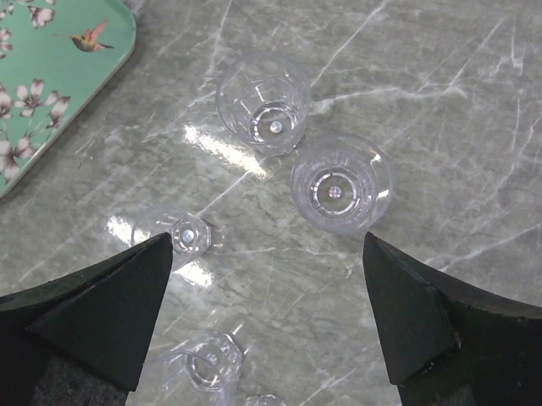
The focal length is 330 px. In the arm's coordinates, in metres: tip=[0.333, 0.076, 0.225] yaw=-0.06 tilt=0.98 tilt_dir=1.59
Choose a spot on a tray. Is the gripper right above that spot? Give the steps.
Tray: pixel (63, 46)
Going straight down, the gripper lands at: (298, 238)
Error right in the image ≈ -0.291 m
Error up in the image ≈ 0.236 m
Image right, in the arm's axes = (cos(yaw), sin(yaw)) = (cos(-0.06), sin(-0.06)) = (0.998, -0.060)
Image up, in the arm's axes = (-sin(yaw), cos(yaw)) = (0.060, 0.998)
Move = error right × image right + error up × image up = -0.291 × (0.998, -0.060) + 0.236 × (0.060, 0.998) = (-0.276, 0.253) m
New position = tip + move = (0.333, 0.076) + (-0.276, 0.253) = (0.057, 0.329) m
Distance to move = √((-0.276)² + 0.253²) = 0.374 m
Lined up (within 0.02 m)? 0.374 ≥ 0.02, so no
